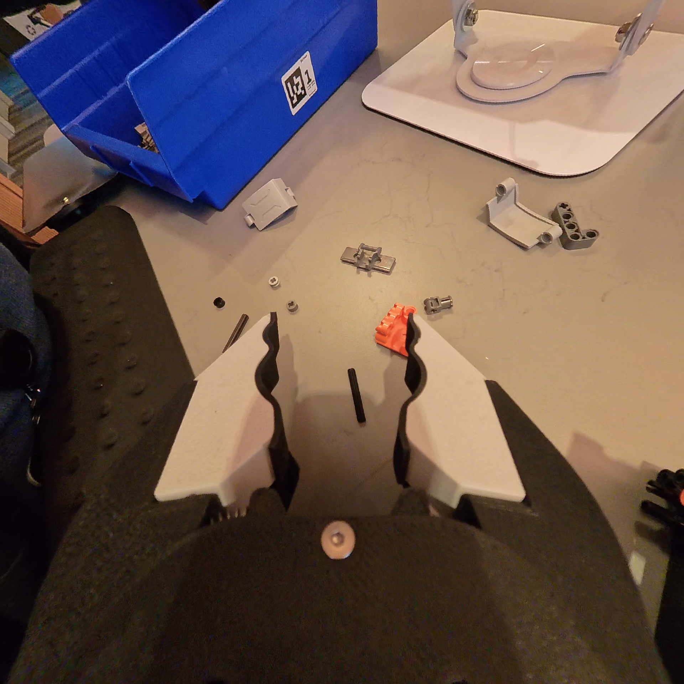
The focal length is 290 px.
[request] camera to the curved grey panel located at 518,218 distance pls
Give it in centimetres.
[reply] About 18.7 centimetres from the camera.
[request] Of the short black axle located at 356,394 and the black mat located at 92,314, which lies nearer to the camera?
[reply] It's the short black axle.
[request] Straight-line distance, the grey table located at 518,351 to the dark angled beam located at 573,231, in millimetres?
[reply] It's about 82 millimetres.
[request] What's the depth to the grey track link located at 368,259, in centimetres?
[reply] The camera is 20.0 centimetres from the grey track link located at 368,259.
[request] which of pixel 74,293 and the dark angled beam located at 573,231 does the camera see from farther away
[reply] Pixel 74,293, it's more distant.
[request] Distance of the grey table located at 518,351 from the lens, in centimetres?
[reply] The depth is 15.5 centimetres.
